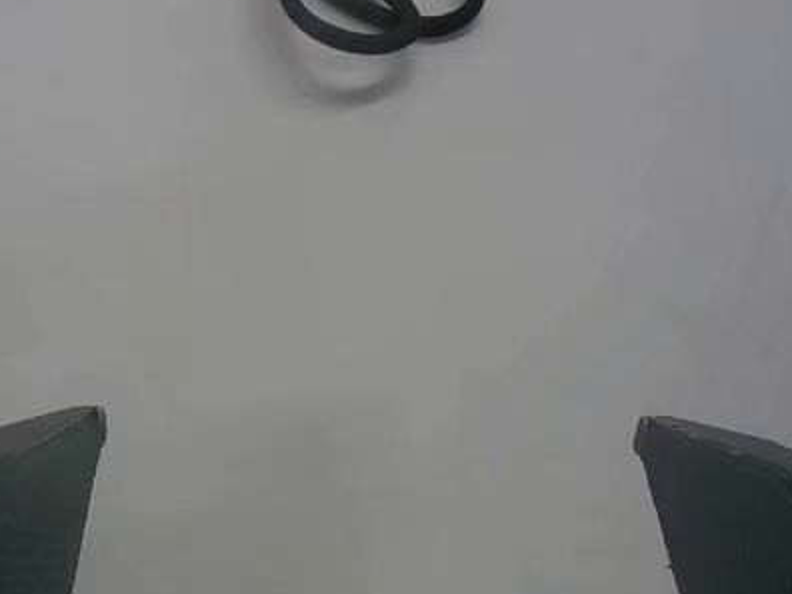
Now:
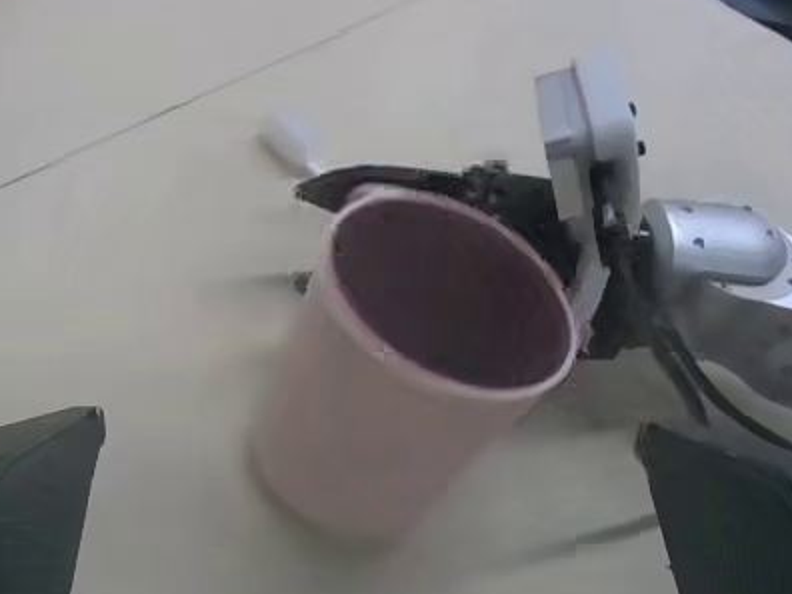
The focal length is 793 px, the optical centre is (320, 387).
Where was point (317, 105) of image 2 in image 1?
out of view
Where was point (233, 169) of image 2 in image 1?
out of view
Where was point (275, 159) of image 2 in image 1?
out of view
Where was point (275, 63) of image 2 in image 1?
out of view
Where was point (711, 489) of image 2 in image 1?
on the gripper
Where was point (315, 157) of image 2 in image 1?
out of view
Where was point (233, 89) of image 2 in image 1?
out of view
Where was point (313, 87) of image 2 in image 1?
out of view
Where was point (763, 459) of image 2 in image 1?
on the gripper
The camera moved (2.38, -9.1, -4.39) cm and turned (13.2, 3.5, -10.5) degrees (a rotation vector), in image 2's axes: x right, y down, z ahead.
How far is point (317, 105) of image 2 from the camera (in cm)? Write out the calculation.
Match in image 1: out of view, so can't triangulate
Depth by eye ≈ 42.5 cm
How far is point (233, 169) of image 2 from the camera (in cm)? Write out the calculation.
Match in image 1: out of view, so can't triangulate
Depth by eye ≈ 38.0 cm
